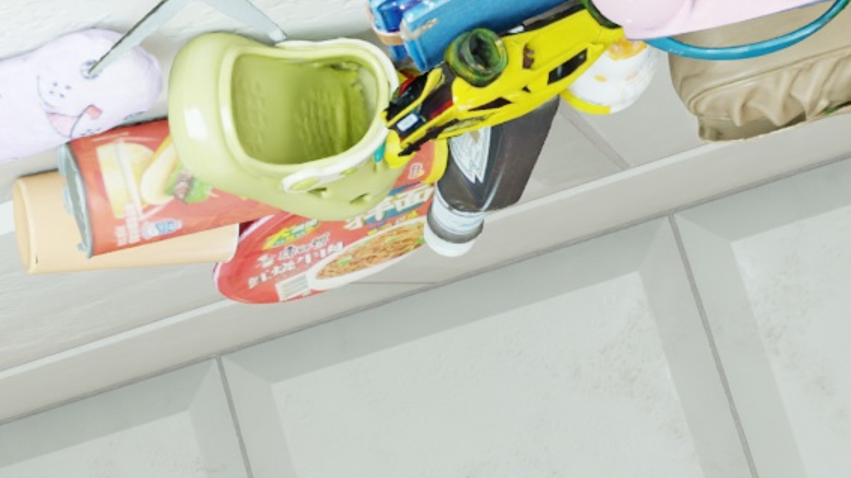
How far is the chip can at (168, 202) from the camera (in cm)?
79.9
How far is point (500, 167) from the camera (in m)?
0.827
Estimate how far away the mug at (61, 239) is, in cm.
84.5
